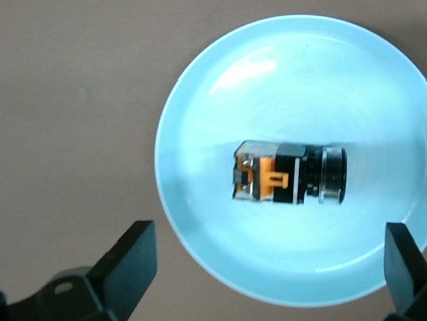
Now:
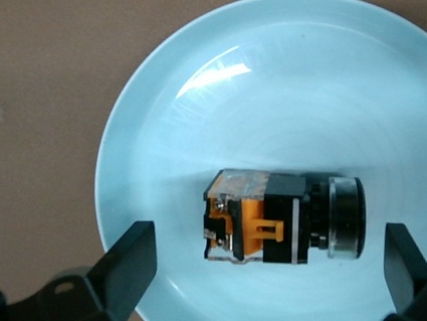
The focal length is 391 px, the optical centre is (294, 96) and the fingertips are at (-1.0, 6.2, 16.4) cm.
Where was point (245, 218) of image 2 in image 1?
[262, 171]
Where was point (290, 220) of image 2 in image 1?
[293, 173]
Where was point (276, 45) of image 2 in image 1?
[288, 51]
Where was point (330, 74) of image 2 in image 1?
[326, 74]
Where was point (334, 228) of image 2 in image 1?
[323, 182]
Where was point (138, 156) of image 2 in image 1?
[185, 129]
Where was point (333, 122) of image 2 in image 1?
[327, 108]
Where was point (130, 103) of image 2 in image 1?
[181, 91]
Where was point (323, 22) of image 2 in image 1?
[322, 36]
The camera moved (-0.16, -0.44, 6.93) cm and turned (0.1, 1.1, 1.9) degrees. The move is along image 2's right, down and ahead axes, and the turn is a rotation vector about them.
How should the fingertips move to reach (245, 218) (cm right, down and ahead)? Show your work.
In image 1: (262, 171)
Lens distortion: small
Corrected for the turn = (262, 171) rotated by (-0.1, -1.1, -1.9) degrees = (257, 173)
Parallax in y = 173 - 218 = -45 px
Pixels from centre = 173 - 96 = 77 px
Depth = (focal length · move down - pixels from centre · move ahead) / parallax = (391 · (-0.44) - 77 · 6.93) / (-45) = (-172.04 - 533.61) / (-45) = -705.65 / (-45) = 15.7 cm
Right of the camera = (x - centre x) · depth / focal length = (245 - 294) · 15.7 / 391 = -2.0 cm
Down from the camera = (y - centre y) · depth / focal length = (218 - 96) · 15.7 / 391 = 4.9 cm
Offset = (right, down, depth) - fingertips = (-2.0, 4.9, 15.7) - (-1.0, 6.2, 16.4) = (-1.0, -1.3, -0.7) cm
Would the fingertips close on that exact spot? maybe
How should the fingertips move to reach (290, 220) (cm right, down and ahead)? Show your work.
In image 1: (293, 173)
Lens distortion: small
Corrected for the turn = (293, 173) rotated by (-0.1, -1.1, -1.9) degrees = (288, 174)
Parallax in y = 174 - 220 = -46 px
Pixels from centre = 174 - 96 = 78 px
Depth = (focal length · move down - pixels from centre · move ahead) / parallax = (391 · (-0.44) - 78 · 6.93) / (-46) = (-172.04 - 540.54) / (-46) = -712.58 / (-46) = 15.5 cm
Right of the camera = (x - centre x) · depth / focal length = (290 - 294) · 15.5 / 391 = -0.2 cm
Down from the camera = (y - centre y) · depth / focal length = (220 - 96) · 15.5 / 391 = 4.9 cm
Offset = (right, down, depth) - fingertips = (-0.2, 4.9, 15.5) - (-1.0, 6.2, 16.4) = (0.8, -1.3, -0.9) cm
Would the fingertips close on that exact spot? maybe
